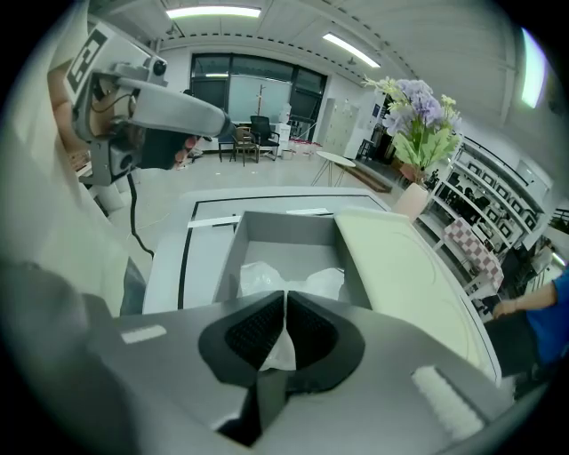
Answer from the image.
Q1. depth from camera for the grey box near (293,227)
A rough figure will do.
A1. 7 in

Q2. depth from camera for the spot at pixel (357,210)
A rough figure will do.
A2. 6 in

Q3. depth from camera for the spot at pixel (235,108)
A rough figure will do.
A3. 101 in

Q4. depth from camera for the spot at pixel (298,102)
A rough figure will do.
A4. 115 in

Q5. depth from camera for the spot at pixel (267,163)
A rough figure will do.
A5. 108 in

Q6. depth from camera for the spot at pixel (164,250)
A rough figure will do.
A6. 6 in

